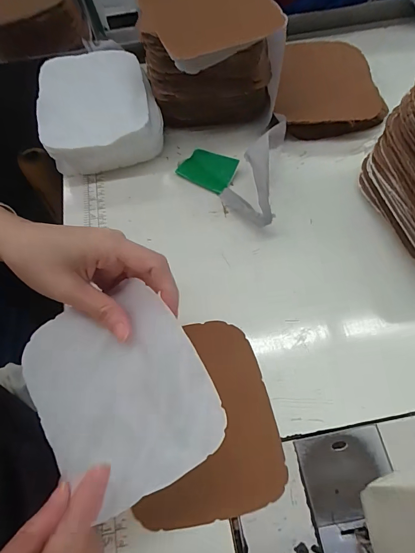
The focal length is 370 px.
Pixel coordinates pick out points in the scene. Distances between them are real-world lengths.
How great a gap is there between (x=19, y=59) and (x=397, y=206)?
49.4cm

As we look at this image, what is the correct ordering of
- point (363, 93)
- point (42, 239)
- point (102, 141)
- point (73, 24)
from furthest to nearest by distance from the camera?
point (73, 24)
point (363, 93)
point (102, 141)
point (42, 239)

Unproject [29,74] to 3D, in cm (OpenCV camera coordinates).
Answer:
(-23.4, -26.8, 48.5)

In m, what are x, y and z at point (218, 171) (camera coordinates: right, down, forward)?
(0.012, -0.113, 0.397)

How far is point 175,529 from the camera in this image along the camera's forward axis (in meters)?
0.252

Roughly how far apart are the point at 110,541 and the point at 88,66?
1.507 feet

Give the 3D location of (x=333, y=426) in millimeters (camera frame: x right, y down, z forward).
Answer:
(96, 114, 278)

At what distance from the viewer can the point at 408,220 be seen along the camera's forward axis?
12.66 inches

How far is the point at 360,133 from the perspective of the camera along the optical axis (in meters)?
0.423

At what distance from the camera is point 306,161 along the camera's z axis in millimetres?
413

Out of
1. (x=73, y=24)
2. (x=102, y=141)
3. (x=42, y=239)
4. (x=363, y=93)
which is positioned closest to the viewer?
(x=42, y=239)

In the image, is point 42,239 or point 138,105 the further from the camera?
point 138,105

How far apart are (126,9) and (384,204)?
1.758 feet

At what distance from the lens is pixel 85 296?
9.90 inches

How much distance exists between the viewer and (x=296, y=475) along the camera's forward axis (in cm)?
26.3

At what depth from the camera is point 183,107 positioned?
1.358 feet

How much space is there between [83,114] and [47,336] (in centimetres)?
24.3

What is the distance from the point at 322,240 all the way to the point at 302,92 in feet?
0.611

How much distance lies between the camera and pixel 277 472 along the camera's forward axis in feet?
0.863

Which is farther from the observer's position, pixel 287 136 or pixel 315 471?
pixel 287 136

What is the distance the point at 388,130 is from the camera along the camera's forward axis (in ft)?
1.113

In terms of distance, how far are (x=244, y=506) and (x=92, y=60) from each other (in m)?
0.474

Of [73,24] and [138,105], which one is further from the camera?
[73,24]
